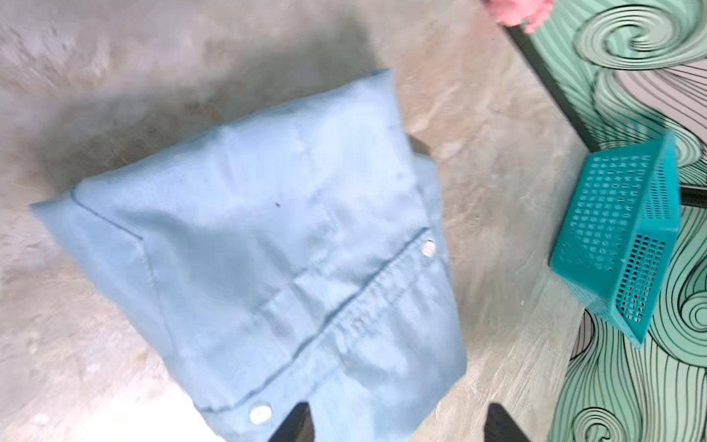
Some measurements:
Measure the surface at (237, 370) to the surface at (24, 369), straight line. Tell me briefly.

~0.088 m

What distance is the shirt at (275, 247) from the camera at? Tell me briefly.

0.204 m from the camera.

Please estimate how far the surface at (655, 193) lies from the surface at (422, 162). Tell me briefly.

Looks like 0.550 m.

